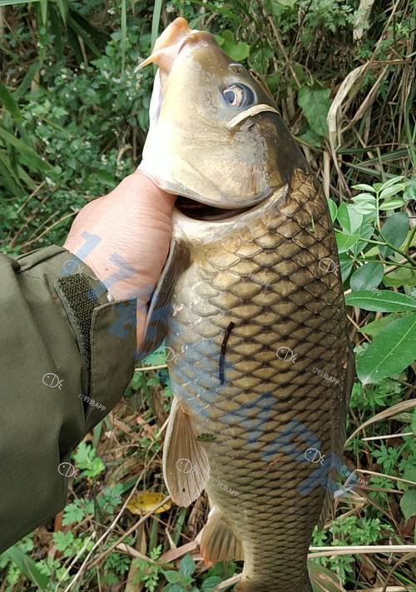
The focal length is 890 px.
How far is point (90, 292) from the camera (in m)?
0.543
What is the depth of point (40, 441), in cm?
50.1
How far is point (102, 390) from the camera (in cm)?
54.2
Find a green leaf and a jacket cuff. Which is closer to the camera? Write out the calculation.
Green leaf: at (315, 107), depth ≈ 87.9 cm
Jacket cuff: at (92, 329), depth ≈ 53.3 cm
Comparison: 53.3 < 87.9
Closer to the camera: jacket cuff
